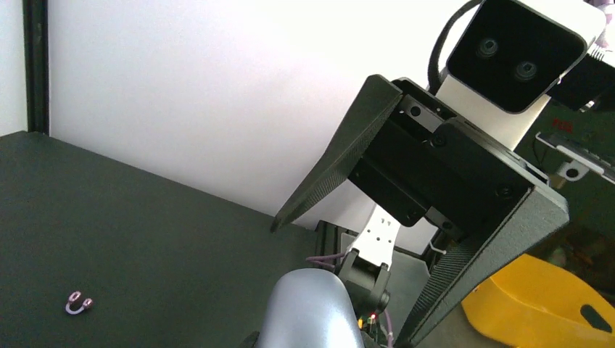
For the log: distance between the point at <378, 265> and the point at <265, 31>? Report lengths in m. Approximately 0.486 m
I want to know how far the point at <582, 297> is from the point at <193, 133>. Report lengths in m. Approximately 0.965 m
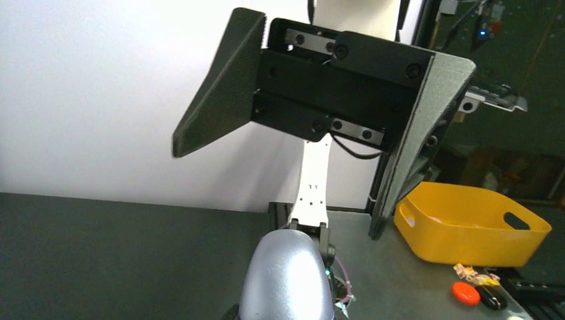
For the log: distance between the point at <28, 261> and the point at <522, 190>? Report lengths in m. Approximately 3.763 m
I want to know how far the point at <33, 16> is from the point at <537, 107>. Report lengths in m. Approximately 3.425 m
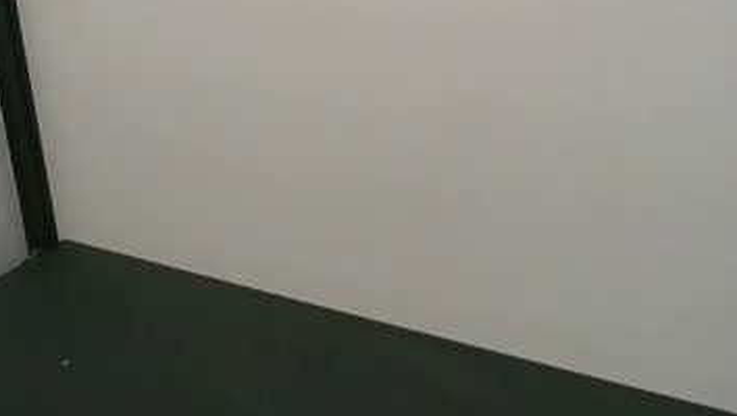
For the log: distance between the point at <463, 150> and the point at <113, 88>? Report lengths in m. Approximately 0.390 m
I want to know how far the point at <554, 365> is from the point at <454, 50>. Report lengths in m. Approximately 0.285 m
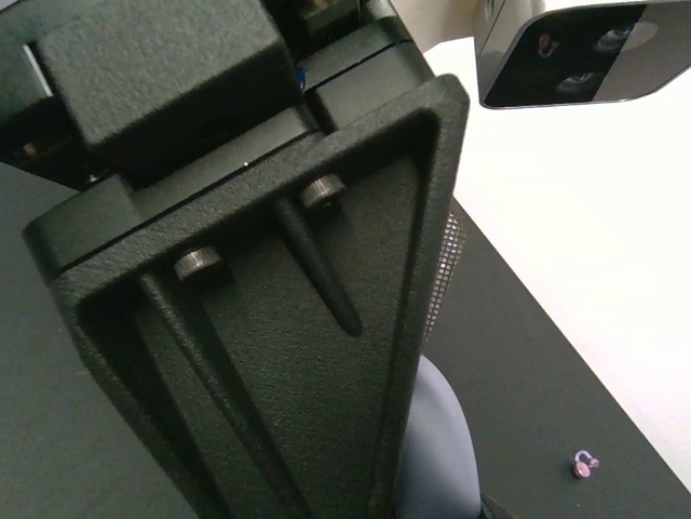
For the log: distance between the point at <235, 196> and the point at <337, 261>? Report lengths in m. Approximately 0.019 m
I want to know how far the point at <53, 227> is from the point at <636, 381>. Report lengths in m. Approximately 0.716 m
